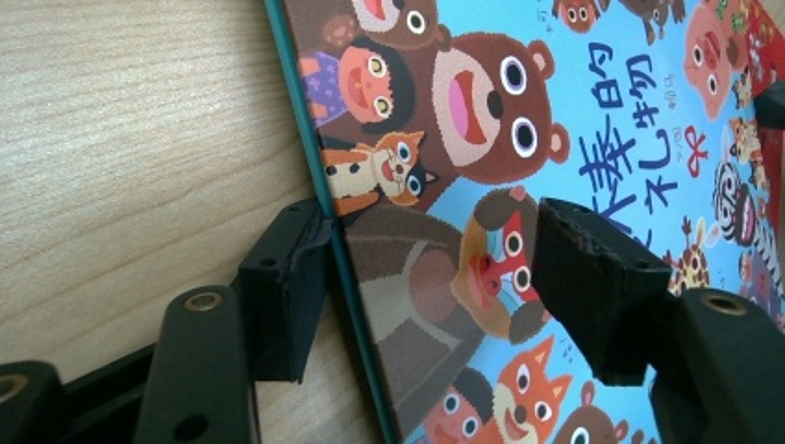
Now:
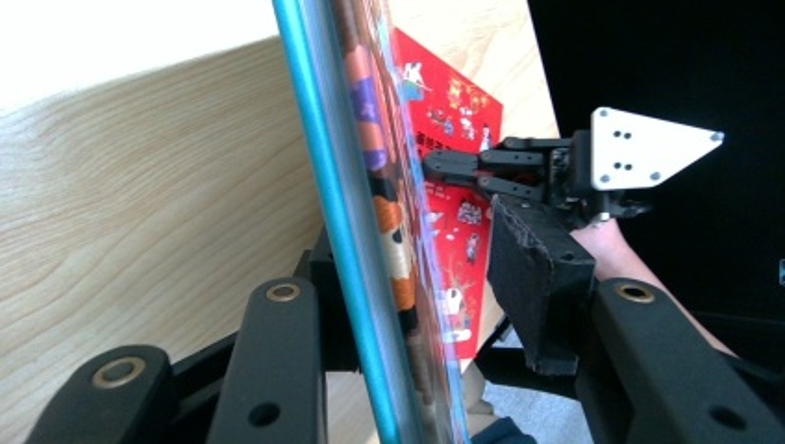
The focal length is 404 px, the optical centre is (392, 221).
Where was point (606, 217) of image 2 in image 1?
out of view
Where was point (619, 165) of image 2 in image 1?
out of view
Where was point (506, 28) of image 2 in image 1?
out of view
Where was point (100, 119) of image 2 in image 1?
out of view
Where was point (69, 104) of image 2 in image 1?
out of view
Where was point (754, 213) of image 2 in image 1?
out of view
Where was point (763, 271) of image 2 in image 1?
out of view
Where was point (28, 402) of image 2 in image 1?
hidden
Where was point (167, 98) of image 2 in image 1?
out of view
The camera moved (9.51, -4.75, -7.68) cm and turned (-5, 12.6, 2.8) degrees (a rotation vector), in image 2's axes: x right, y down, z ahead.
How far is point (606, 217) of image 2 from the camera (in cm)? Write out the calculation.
In image 1: out of view, so can't triangulate
Estimated depth ≈ 27.3 cm
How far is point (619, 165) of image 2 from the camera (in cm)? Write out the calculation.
In image 1: out of view, so can't triangulate
Estimated depth ≈ 24.9 cm
